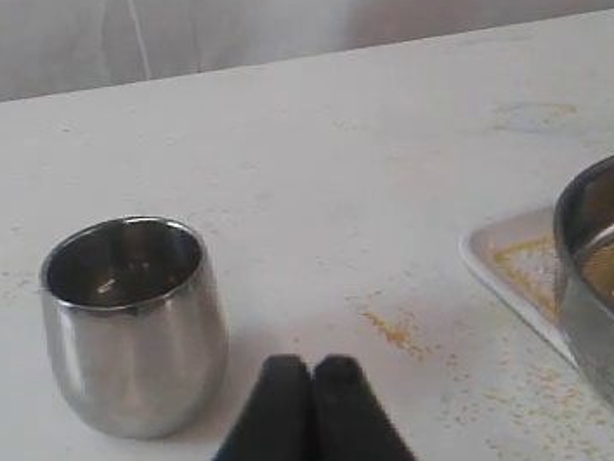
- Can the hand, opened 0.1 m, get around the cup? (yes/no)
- yes
